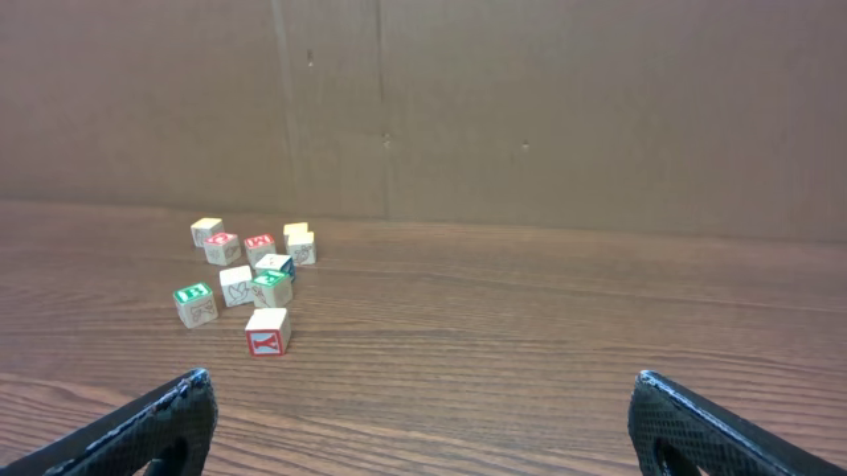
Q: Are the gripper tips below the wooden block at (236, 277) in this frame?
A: yes
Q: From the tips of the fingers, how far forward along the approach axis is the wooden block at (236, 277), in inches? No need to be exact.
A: 12
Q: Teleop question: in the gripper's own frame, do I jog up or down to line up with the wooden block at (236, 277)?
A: down
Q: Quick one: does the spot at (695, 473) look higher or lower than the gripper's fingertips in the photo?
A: lower
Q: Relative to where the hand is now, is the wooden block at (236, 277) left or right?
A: left
